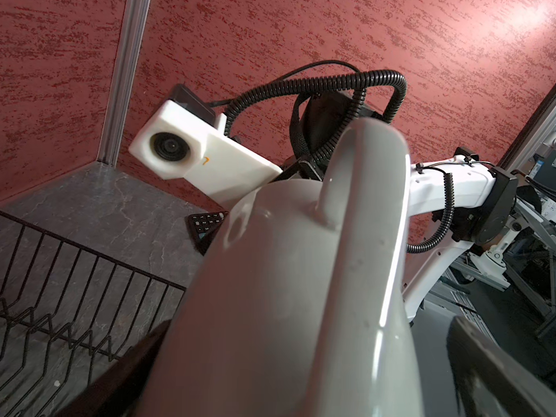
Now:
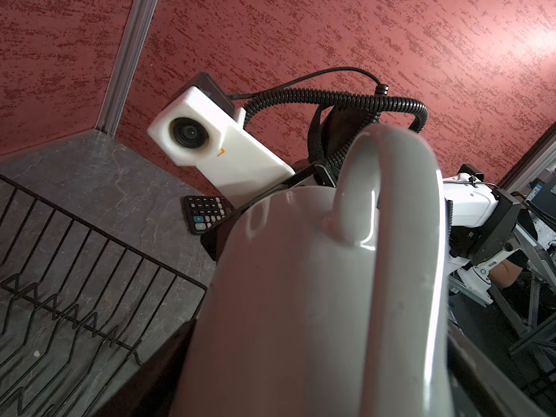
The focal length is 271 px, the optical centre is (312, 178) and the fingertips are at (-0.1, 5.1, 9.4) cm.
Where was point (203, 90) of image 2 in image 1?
[180, 102]
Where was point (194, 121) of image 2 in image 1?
[173, 134]
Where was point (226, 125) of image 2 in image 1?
[206, 134]
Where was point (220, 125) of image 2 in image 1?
[200, 135]
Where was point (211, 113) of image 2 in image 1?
[189, 124]
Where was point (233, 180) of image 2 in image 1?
[223, 186]
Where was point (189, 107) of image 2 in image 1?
[165, 121]
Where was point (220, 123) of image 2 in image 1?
[200, 133]
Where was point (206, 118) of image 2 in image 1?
[184, 130]
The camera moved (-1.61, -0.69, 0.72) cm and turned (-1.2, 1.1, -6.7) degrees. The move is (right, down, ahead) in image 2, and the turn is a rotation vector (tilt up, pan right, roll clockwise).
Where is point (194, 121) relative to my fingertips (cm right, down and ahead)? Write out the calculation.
Match in image 1: (173, 134)
Lens distortion: small
With the camera's turn undone = (173, 134) rotated by (1.2, -1.1, 6.7) degrees = (172, 111)
Parallax in x = 172 − 194 = -22 px
Pixels from centre = 172 − 312 = -140 px
Depth = (focal length × move right − pixels from centre × move ahead) ÷ parallax = (271 × (-1.61) − (-140) × 0.72) ÷ (-22) = (-436.31 − (-100.8)) ÷ (-22) = -335.51 ÷ (-22) = 15.3 cm
Right of the camera ≈ -6.6 cm
Down from the camera ≈ -3.0 cm
From the fingertips = (right, down, depth) − fingertips = (-6.6, -3.0, 15.3) − (-0.1, 5.1, 9.4) = (-6.5, -8.1, 5.9) cm
Would closing now pinch that exact spot? no
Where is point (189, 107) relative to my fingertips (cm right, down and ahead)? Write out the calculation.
Match in image 1: (165, 121)
Lens distortion: small
With the camera's turn undone = (165, 121) rotated by (1.2, -1.1, 6.7) degrees = (166, 97)
Parallax in x = 166 − 189 = -23 px
Pixels from centre = 166 − 312 = -146 px
Depth = (focal length × move right − pixels from centre × move ahead) ÷ parallax = (271 × (-1.61) − (-146) × 0.72) ÷ (-23) = (-436.31 − (-105.12)) ÷ (-23) = -331.19 ÷ (-23) = 14.4 cm
Right of the camera ≈ -6.5 cm
Down from the camera ≈ -3.5 cm
From the fingertips = (right, down, depth) − fingertips = (-6.5, -3.5, 14.4) − (-0.1, 5.1, 9.4) = (-6.4, -8.6, 5.0) cm
Would closing now pinch that exact spot? no
